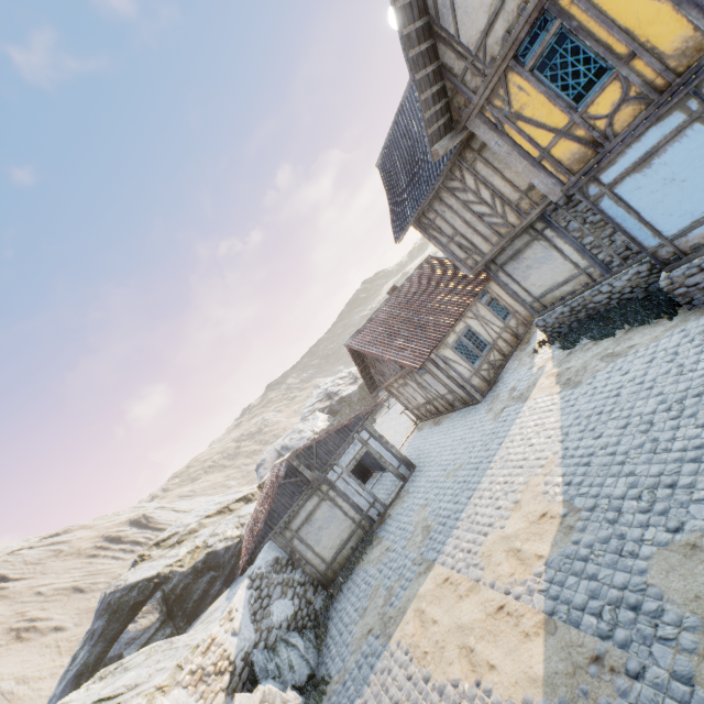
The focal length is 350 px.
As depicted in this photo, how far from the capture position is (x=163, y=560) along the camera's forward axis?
72.7ft

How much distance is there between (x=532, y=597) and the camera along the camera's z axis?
6125mm

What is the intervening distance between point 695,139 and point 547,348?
7.91 meters

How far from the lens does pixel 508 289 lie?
13375 millimetres

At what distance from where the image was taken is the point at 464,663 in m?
6.27

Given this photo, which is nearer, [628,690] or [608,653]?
[628,690]

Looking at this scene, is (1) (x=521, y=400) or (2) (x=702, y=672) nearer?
(2) (x=702, y=672)

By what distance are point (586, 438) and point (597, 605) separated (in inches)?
147

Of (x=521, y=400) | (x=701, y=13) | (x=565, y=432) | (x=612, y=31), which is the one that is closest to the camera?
(x=701, y=13)

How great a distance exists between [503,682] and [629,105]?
10.5 meters

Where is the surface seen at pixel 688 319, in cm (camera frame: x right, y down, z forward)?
(775, -75, 812)

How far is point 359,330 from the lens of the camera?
1756cm

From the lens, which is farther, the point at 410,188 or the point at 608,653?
the point at 410,188

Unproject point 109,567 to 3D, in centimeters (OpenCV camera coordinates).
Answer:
(-2868, 2543, 4162)

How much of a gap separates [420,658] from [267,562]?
22.5ft

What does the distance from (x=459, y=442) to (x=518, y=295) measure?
19.8 ft

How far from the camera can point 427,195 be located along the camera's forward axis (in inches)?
454

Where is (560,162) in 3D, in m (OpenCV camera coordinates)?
(4.85, -4.42, 8.20)

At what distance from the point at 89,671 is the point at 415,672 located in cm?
2205

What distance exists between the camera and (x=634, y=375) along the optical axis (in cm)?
821

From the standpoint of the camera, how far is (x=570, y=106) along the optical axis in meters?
7.39

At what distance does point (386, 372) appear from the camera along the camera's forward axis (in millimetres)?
17906

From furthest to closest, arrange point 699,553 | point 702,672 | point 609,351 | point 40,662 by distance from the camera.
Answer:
point 40,662, point 609,351, point 699,553, point 702,672
